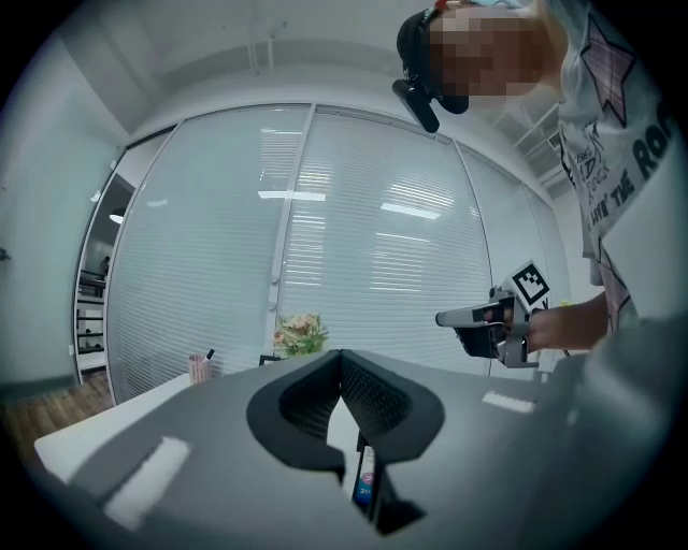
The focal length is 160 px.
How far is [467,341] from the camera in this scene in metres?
0.240

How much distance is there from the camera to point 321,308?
1.966ft

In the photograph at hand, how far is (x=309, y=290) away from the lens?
60.4 cm

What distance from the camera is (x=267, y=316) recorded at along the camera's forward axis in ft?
1.798

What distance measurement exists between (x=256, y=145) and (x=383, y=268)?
92.8 cm

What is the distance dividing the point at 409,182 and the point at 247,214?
81.4 cm

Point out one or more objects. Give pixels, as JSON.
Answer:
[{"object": "package", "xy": [366, 489]}]

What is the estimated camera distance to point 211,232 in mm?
576

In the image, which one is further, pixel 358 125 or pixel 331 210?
pixel 358 125

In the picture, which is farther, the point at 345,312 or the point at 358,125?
the point at 358,125

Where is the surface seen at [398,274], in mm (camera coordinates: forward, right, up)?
(666, 234, -7)

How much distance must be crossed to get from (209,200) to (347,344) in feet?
2.937

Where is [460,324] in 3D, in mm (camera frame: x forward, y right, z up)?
(216, 184, -82)

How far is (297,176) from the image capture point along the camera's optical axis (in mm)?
678

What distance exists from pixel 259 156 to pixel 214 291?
0.693 m

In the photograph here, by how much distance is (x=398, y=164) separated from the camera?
787 mm

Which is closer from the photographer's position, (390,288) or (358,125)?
(390,288)

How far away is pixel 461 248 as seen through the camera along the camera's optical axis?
738 mm
